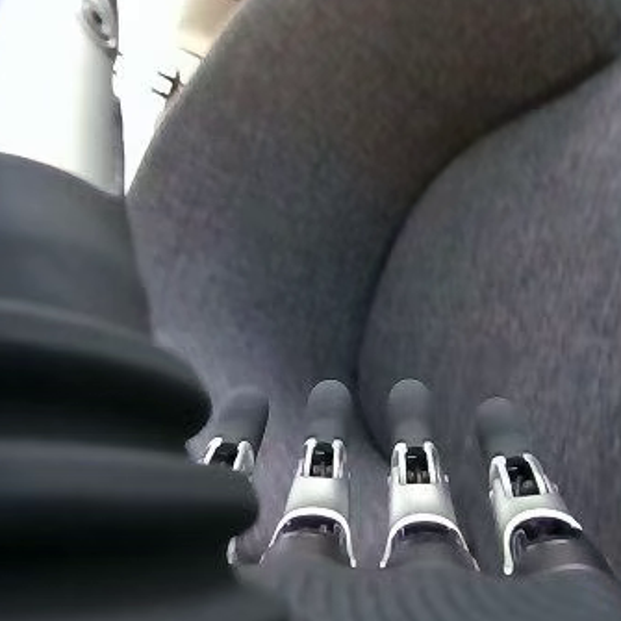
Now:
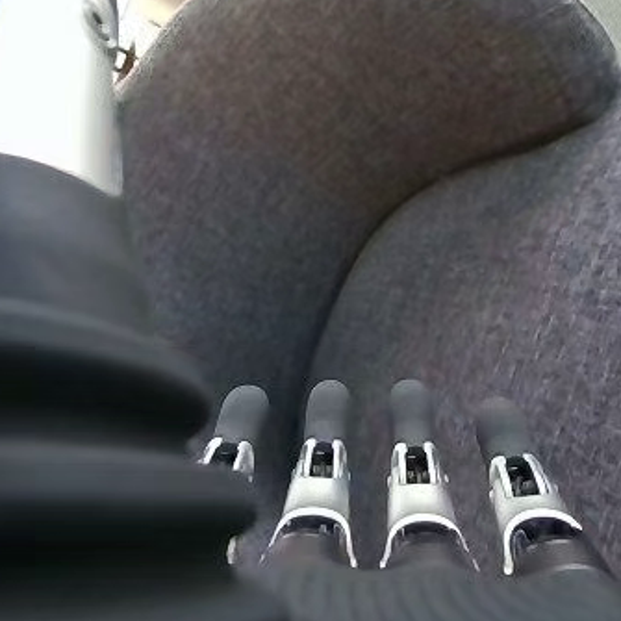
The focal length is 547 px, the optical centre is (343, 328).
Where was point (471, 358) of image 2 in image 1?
[522, 273]
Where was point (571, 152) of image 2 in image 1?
[600, 86]
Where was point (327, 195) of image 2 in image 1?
[374, 164]
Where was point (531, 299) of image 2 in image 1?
[573, 211]
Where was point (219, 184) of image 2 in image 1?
[276, 161]
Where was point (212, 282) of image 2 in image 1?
[273, 251]
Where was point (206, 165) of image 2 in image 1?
[264, 144]
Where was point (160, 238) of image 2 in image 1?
[226, 212]
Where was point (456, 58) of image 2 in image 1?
[490, 14]
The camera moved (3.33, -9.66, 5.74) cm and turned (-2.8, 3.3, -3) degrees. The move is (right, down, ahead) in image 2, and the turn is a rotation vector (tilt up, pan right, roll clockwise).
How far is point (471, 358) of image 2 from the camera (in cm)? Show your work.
Match in image 1: (522, 273)
Lens distortion: small
With the camera's turn undone = (522, 273) rotated by (2.8, -3.3, 3) degrees = (492, 256)
Parallax in y = 256 - 358 = -102 px
Pixels from centre = 256 - 328 = -72 px
Depth = (focal length * move down - pixels from centre * move ahead) / parallax = (547 * (-9.66) - (-72) * 5.74) / (-102) = (-5284.02 - (-413.28)) / (-102) = -4870.74 / (-102) = 47.8 cm
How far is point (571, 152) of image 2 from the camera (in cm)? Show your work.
Match in image 1: (600, 86)
Lens distortion: small
With the camera's turn undone = (600, 86) rotated by (2.8, -3.3, 3) degrees = (581, 73)
Parallax in y = 73 - 152 = -79 px
Pixels from centre = 73 - 328 = -255 px
Depth = (focal length * move down - pixels from centre * move ahead) / parallax = (547 * (-9.66) - (-255) * 5.74) / (-79) = (-5284.02 - (-1463.7)) / (-79) = -3820.32 / (-79) = 48.4 cm
